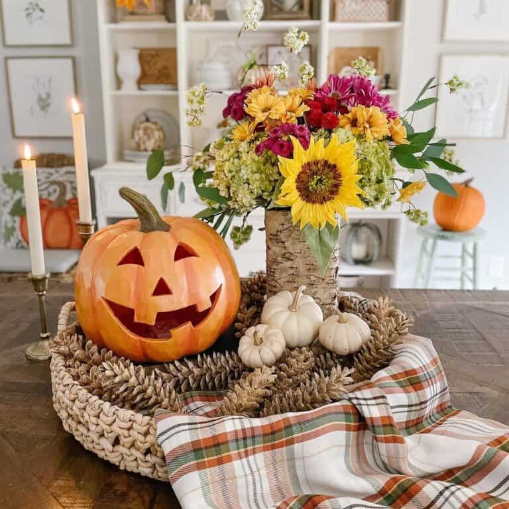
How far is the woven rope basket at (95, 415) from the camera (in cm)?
65.2
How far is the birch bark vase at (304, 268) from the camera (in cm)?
86.7
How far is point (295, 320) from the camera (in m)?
0.799
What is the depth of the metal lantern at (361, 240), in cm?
300.8
